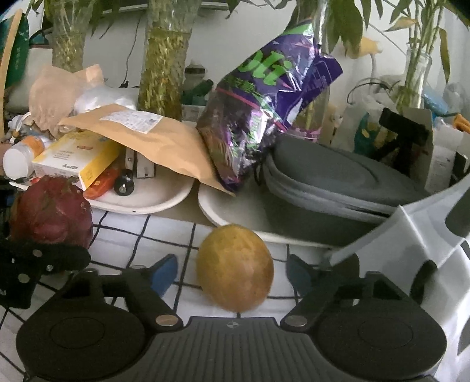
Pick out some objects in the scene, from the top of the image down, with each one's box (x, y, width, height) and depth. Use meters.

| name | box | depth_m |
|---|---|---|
| glass vase | [138, 0, 64, 120] | 0.219 |
| purple snack bag | [197, 22, 146, 170] | 0.212 |
| brown paper envelope | [60, 104, 171, 91] | 0.218 |
| yellow and white box | [33, 131, 89, 60] | 0.223 |
| white tray | [10, 165, 184, 50] | 0.244 |
| white tray | [198, 179, 134, 69] | 0.224 |
| yellow-brown round fruit | [197, 224, 77, 88] | 0.130 |

